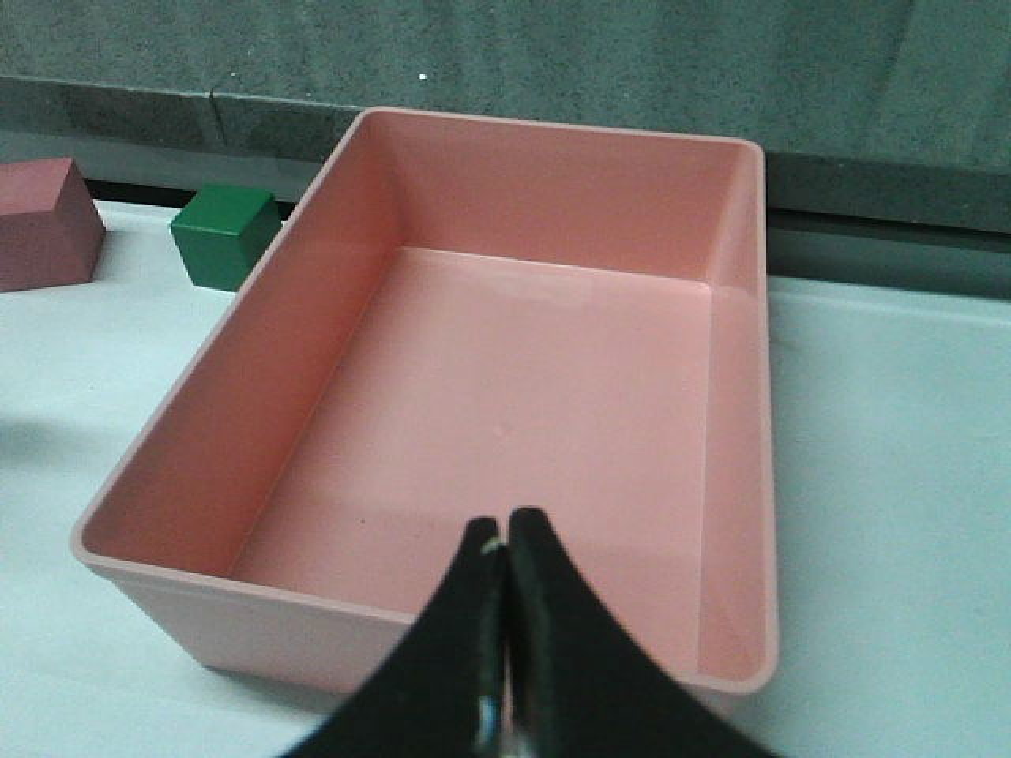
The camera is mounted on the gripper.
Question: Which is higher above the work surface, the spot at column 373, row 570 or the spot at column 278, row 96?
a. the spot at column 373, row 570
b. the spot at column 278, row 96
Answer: b

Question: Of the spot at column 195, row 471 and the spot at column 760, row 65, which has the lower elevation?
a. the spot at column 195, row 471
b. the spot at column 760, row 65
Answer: a

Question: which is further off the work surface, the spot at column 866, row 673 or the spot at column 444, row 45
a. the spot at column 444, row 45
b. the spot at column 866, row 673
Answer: a

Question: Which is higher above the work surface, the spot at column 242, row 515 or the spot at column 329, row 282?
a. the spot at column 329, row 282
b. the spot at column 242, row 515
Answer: a

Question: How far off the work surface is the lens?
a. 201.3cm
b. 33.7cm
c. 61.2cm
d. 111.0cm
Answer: b

